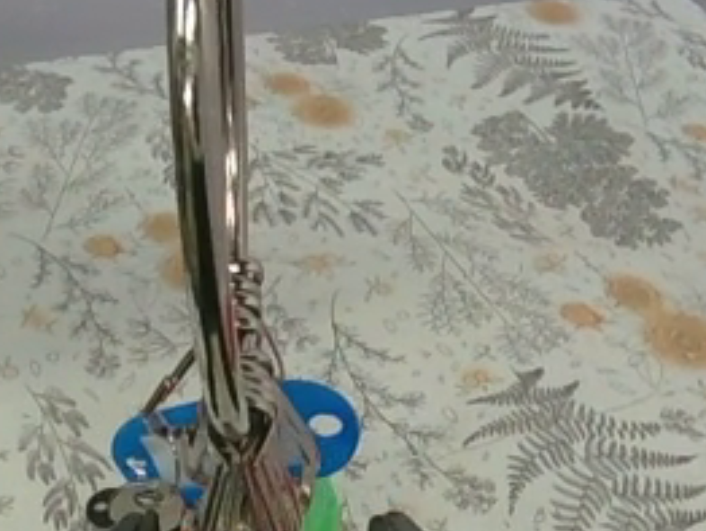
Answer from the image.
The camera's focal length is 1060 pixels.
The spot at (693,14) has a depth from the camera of 87.1 centimetres.
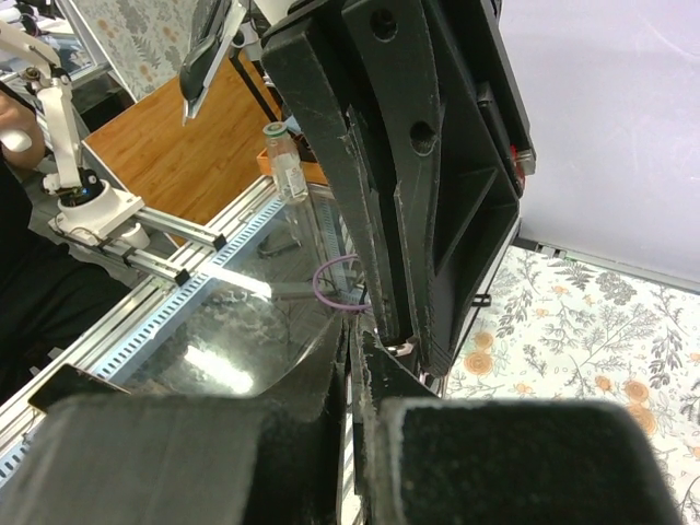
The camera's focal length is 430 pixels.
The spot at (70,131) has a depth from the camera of 84.9 centimetres.
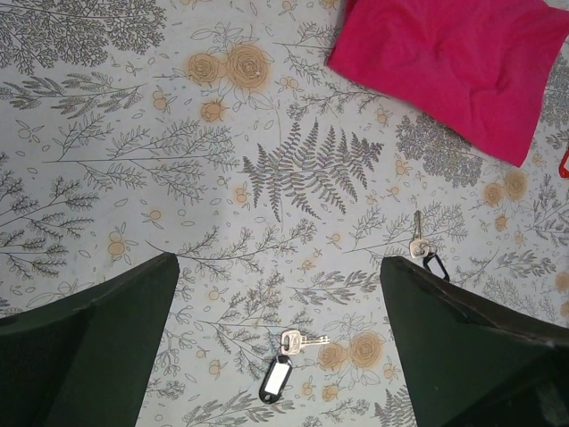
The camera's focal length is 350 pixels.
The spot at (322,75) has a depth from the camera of 35.5 centimetres.
